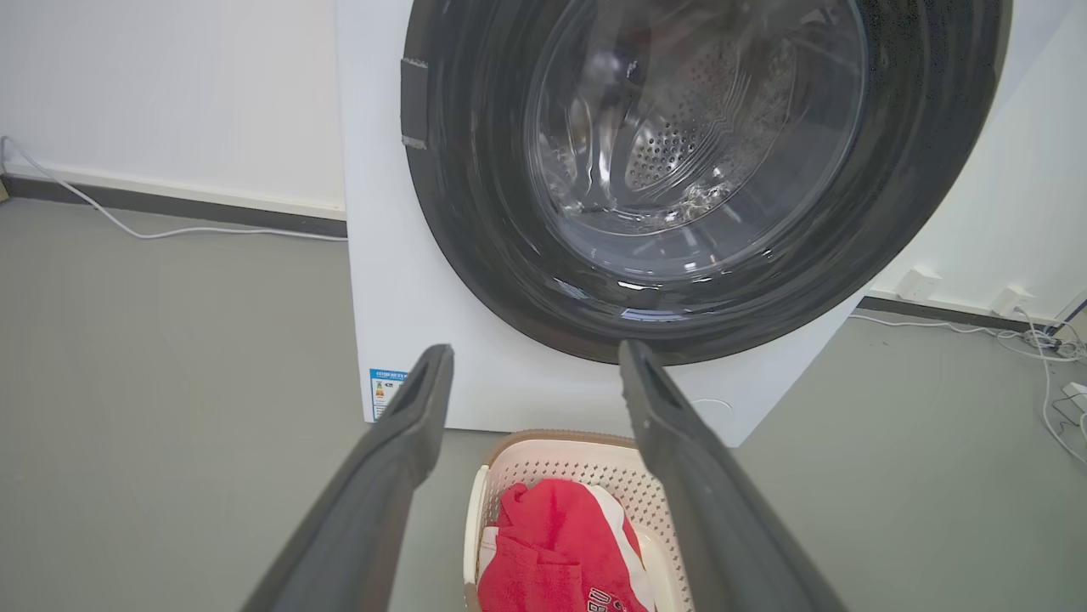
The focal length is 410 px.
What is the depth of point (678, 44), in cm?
33.9
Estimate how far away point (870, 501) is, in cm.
63.7
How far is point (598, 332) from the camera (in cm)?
44.6
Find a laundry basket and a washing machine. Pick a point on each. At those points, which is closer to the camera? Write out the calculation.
Laundry basket: at (571, 456), depth ≈ 50.9 cm
Washing machine: at (650, 171), depth ≈ 40.6 cm
Compare the depths: 40.6 < 50.9
Closer: washing machine
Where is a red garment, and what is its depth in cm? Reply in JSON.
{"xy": [564, 566], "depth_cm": 41.7}
